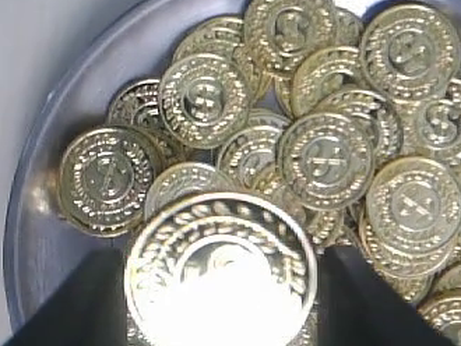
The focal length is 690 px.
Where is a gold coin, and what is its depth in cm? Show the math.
Pixel: (111, 163)
Edge pixels: (85, 230), (125, 127)
Apparent size = √((125 - 85)² + (230 - 127)²) = 110 px
True size ≈ 3.9 cm
Depth = focal length · true size / apparent size = 690 · 3.9 / 110 = 24.5 cm
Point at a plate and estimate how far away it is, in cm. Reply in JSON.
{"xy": [42, 247], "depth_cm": 24.3}
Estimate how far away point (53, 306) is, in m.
0.095
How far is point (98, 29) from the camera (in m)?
0.255
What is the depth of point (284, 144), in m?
0.243
